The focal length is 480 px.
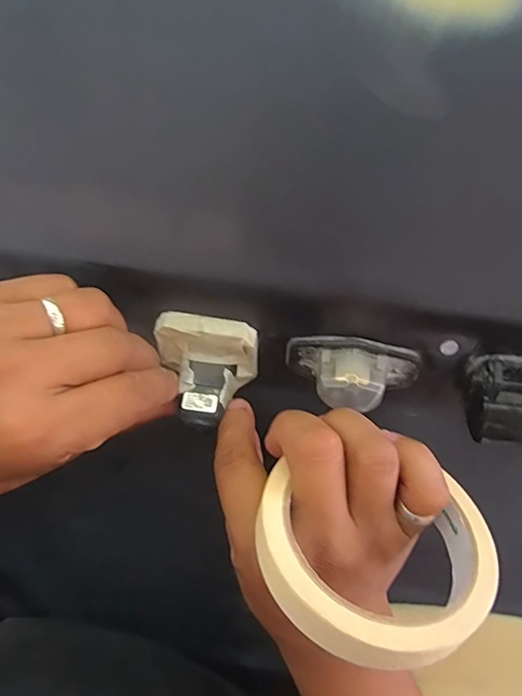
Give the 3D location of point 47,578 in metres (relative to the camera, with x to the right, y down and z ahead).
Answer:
(-0.166, 0.181, 0.376)

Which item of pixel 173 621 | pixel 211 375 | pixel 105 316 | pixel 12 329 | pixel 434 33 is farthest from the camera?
pixel 173 621

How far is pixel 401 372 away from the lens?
25.5 centimetres

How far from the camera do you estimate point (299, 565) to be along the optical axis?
6.85 inches

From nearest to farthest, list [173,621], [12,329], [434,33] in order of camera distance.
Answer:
[434,33], [12,329], [173,621]

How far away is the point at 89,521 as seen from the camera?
15.53 inches

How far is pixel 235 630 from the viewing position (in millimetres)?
364

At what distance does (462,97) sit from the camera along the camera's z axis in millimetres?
184

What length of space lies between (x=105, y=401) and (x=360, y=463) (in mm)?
109

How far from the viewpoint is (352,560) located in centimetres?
20.7

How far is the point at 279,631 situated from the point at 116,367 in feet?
0.547

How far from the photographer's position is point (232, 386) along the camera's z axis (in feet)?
0.873

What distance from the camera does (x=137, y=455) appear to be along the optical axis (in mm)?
408

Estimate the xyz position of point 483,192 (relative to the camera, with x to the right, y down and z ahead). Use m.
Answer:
(0.190, -0.132, 0.410)

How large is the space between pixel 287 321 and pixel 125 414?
0.309 ft

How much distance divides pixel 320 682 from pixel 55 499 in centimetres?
24.7

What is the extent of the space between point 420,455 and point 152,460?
0.867ft

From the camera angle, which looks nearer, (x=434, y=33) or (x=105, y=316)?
(x=434, y=33)

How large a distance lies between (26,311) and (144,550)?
26.2 centimetres

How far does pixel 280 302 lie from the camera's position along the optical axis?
245 millimetres

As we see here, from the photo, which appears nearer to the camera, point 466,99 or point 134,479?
point 466,99

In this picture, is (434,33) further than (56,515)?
No

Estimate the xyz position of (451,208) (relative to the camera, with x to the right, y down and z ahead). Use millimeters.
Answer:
(169, -123, 427)
